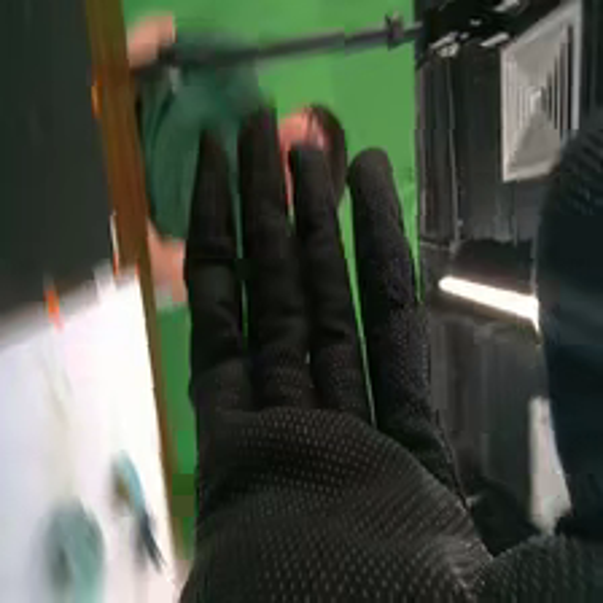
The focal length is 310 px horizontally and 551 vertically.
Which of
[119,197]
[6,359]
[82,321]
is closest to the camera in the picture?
[6,359]

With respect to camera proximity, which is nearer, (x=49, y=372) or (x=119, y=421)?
(x=49, y=372)

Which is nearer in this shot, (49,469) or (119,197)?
(49,469)

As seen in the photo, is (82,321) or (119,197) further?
(119,197)

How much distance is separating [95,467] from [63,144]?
167 mm

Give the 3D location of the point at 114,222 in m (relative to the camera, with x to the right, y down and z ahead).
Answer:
(-0.228, -0.052, 0.362)

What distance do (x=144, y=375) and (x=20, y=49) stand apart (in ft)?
0.809

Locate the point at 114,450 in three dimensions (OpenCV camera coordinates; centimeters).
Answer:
(-19.7, 8.8, 31.2)

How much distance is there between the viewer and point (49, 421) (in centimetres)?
22.3

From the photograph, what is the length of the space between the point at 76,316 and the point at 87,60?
0.561ft

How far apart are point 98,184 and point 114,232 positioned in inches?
1.55

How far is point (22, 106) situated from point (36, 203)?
0.133 ft

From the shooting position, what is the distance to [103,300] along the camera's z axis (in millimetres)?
318

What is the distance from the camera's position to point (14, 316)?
201mm

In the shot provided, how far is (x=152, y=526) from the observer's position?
0.388m

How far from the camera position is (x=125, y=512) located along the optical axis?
323 mm

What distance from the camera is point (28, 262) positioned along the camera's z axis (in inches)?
8.53

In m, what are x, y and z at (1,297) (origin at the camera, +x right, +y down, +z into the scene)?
(-0.193, -0.001, 0.192)

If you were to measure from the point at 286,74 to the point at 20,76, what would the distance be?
1026 millimetres

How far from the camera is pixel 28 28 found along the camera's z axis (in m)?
0.240

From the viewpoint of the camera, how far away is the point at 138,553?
34.5cm

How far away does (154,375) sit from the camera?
0.460 meters

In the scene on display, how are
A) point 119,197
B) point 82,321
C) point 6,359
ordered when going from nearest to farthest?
1. point 6,359
2. point 82,321
3. point 119,197
